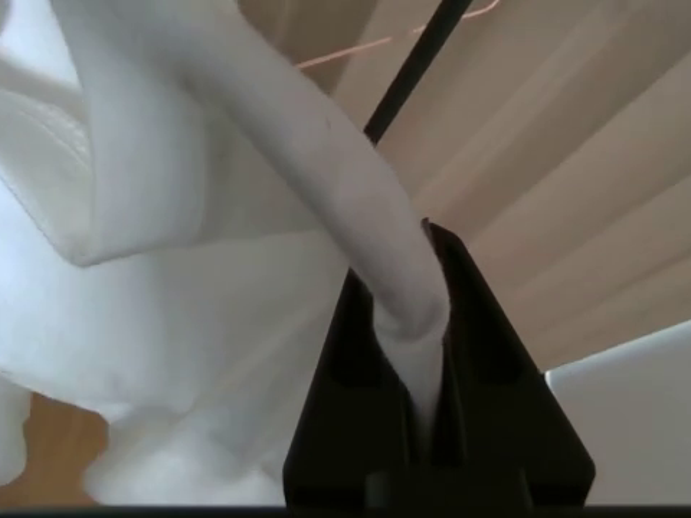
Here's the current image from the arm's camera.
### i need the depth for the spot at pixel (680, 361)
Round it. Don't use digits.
one hundred seventeen centimetres

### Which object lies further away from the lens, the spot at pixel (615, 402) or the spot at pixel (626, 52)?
the spot at pixel (615, 402)

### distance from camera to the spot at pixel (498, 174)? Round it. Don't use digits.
eighty-seven centimetres

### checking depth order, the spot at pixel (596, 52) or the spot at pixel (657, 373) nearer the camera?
the spot at pixel (596, 52)

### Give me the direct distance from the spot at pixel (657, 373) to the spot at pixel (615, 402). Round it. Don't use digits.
fifteen centimetres

